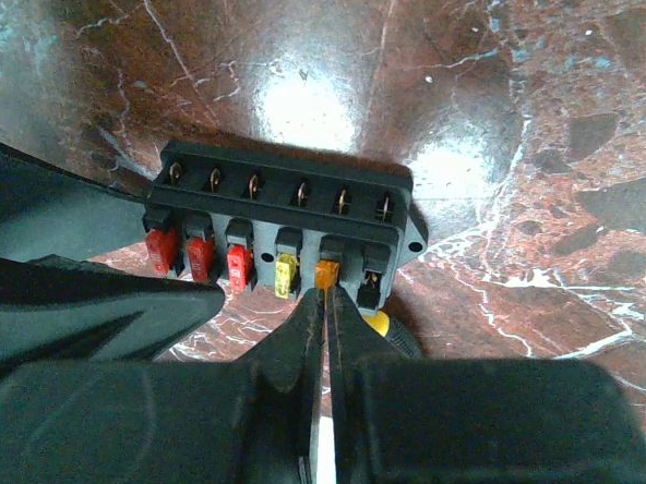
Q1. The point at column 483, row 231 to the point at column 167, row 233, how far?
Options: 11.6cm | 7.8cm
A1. 11.6cm

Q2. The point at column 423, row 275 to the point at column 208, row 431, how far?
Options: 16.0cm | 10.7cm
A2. 16.0cm

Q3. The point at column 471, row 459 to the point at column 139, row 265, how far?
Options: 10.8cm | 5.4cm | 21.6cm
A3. 21.6cm

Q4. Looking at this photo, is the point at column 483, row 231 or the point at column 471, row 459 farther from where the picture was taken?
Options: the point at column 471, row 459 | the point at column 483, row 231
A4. the point at column 483, row 231

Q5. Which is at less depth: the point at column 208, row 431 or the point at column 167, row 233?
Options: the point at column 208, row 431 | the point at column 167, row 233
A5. the point at column 208, row 431

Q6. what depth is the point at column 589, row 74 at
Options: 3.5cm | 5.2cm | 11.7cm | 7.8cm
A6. 11.7cm

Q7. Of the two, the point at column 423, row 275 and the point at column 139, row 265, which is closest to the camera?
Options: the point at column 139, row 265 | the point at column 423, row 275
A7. the point at column 423, row 275

